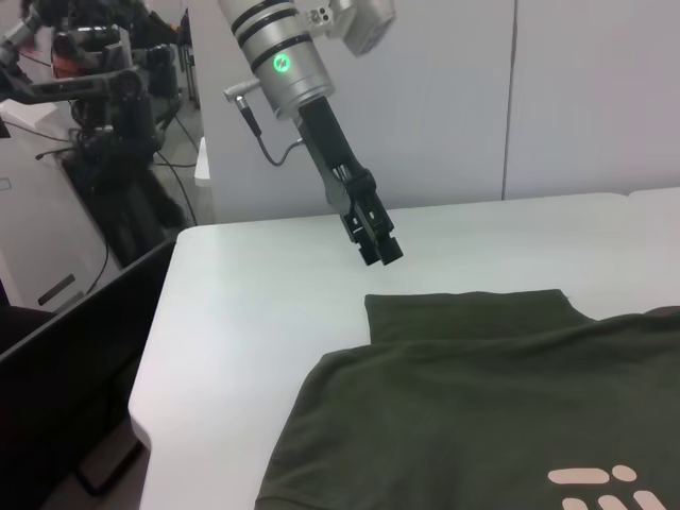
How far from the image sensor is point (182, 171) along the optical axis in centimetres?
212.1

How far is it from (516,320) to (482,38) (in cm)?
40.9

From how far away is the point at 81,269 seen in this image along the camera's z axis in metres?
1.82

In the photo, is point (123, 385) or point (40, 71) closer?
point (123, 385)

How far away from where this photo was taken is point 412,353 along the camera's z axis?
0.51 m

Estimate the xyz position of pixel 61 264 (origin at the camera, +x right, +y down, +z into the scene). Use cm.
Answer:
(-77.9, 1.7, 177.4)

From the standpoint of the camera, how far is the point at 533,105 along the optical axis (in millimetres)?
856

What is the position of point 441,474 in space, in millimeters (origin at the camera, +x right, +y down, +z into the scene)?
(58, 132, 395)

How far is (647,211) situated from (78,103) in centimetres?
147.7

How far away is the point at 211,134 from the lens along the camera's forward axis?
842mm

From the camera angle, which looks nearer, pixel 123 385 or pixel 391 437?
pixel 391 437

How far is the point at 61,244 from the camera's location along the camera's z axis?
1775mm

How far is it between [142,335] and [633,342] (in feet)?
1.76

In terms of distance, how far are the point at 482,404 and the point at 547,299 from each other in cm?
18.6

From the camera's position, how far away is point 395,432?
0.43 meters

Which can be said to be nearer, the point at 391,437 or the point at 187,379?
the point at 391,437

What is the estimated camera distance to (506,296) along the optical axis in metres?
0.61

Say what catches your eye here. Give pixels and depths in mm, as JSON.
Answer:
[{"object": "black panel", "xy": [64, 360], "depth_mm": 654}]
